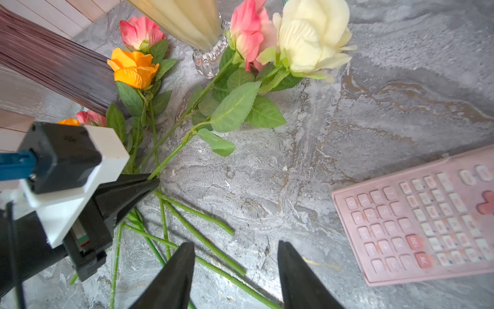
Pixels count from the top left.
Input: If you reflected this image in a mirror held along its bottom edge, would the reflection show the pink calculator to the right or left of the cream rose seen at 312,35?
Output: right
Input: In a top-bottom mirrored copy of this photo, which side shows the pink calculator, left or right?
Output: right
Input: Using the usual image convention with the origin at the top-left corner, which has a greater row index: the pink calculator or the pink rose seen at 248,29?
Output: the pink calculator
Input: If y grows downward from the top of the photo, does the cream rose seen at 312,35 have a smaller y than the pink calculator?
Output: yes
